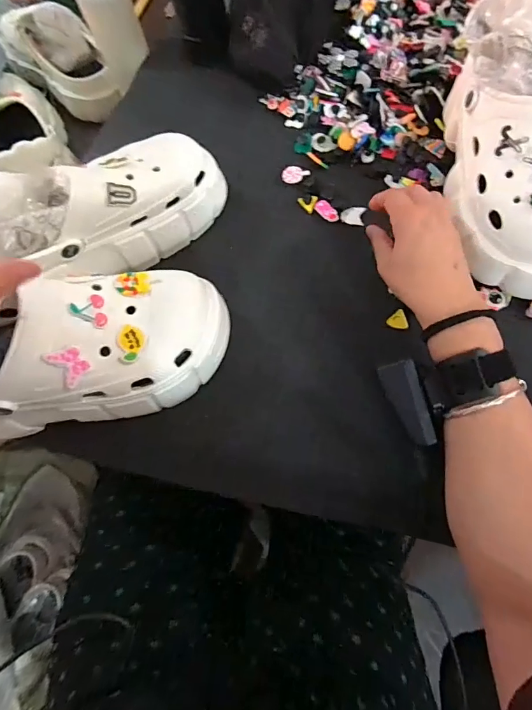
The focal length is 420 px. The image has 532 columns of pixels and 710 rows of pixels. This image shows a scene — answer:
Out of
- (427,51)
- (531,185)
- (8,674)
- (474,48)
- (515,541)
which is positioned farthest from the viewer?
(8,674)

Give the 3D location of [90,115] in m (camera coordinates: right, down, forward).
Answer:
(-0.270, -0.386, 0.687)

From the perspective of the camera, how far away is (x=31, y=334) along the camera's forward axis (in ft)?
1.069

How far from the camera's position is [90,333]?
0.339m

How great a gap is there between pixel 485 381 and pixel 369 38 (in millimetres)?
484

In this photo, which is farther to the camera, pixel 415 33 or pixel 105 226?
pixel 415 33

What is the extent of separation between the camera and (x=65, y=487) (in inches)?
32.31

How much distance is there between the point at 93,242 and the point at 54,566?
598 millimetres

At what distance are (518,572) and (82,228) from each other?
1.373ft

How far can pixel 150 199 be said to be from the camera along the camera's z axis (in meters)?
0.396

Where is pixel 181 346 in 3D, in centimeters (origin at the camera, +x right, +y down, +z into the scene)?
(-6.4, -1.1, 35.4)

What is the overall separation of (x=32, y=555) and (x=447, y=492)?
2.309ft

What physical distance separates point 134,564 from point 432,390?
0.401m

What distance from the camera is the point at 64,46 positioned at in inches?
25.44

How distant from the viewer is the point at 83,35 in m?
0.653

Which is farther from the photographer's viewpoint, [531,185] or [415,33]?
[415,33]

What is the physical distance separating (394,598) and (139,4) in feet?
3.555

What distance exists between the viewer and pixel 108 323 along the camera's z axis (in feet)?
1.124

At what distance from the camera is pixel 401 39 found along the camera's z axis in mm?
488

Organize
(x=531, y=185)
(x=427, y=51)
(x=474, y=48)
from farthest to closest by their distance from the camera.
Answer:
(x=427, y=51) → (x=474, y=48) → (x=531, y=185)

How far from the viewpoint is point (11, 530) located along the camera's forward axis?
2.662ft

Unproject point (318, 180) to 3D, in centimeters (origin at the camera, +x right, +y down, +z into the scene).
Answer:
(6.4, -20.2, 46.0)

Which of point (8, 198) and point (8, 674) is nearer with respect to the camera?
point (8, 198)
